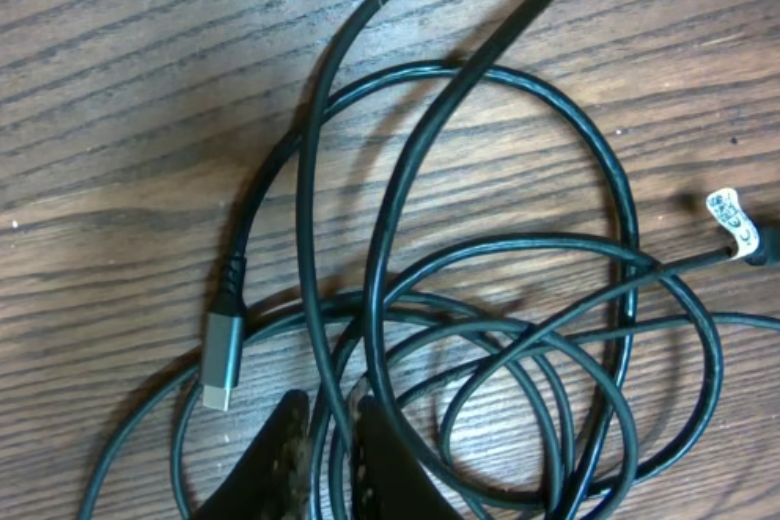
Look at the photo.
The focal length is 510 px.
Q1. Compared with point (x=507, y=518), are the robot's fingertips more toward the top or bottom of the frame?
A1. Top.

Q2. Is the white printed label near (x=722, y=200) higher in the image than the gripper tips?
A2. Yes.

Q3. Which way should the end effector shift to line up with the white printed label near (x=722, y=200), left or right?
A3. Right!

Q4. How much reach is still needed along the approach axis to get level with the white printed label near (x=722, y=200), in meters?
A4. Approx. 0.061 meters.

